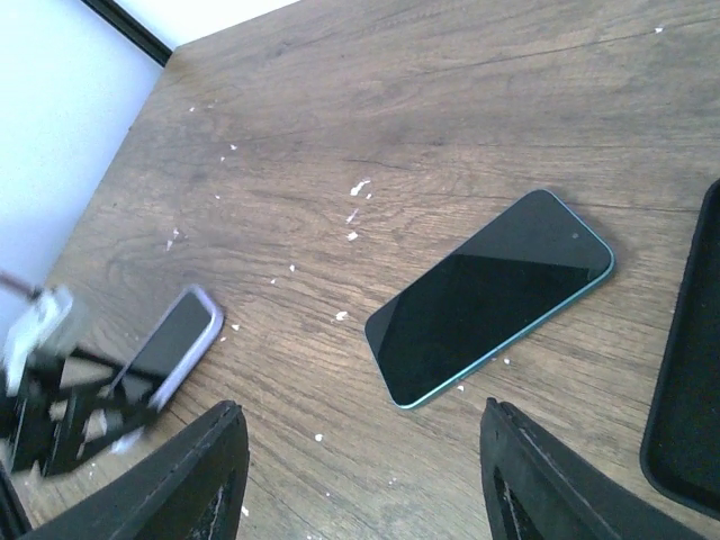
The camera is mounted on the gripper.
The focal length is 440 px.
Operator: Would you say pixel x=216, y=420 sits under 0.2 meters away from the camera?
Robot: Yes.
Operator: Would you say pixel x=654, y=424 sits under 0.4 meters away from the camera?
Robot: Yes.
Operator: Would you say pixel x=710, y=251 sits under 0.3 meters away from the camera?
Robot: Yes.
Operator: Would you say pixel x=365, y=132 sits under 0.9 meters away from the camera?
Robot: Yes.
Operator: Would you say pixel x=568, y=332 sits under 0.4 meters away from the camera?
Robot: Yes.
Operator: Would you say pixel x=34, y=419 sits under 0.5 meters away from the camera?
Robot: Yes.
